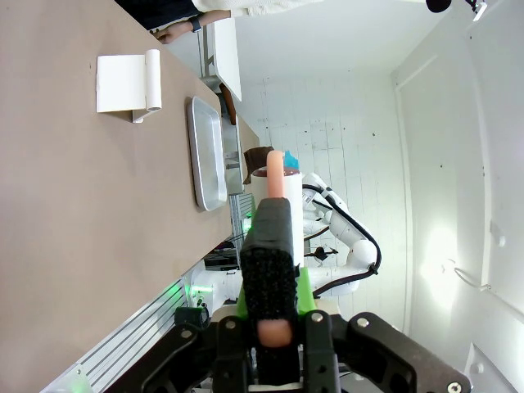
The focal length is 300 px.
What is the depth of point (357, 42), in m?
2.739
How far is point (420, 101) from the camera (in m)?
2.952
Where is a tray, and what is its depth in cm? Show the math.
Pixel: (205, 127)
Edges: (202, 101), (212, 209)
Size in the image = sqrt((212 - 202)^2 + (209 - 101)^2) = 108 px
Actual size: about 36.9 cm
Depth = focal length * actual size / size in the image = 300 * 36.9 / 108 = 102.5 cm
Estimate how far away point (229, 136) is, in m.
4.489
